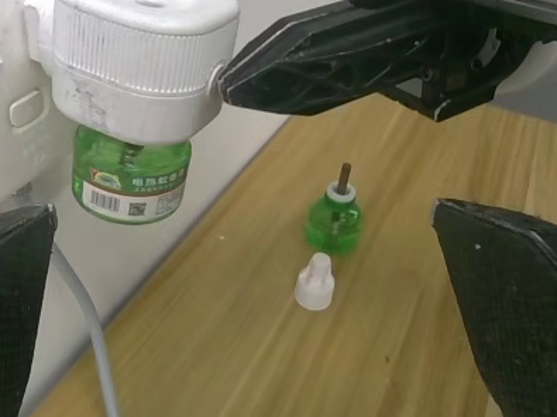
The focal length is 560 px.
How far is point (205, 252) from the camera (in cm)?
44.3
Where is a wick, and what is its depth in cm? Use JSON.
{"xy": [344, 175], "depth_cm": 42.8}
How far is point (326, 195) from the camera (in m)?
0.432
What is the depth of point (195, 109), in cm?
17.4
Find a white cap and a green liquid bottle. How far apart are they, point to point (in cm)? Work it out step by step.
White cap: pixel (315, 282), depth ≈ 39.2 cm
Green liquid bottle: pixel (130, 176), depth ≈ 19.6 cm
Gap across the image ≈ 13.0 cm
Depth gap = 39.2 − 19.6 = 19.6 cm
Total distance = √(gap across the image² + depth gap²) = √(13.0² + 19.6²) = 23.5 cm
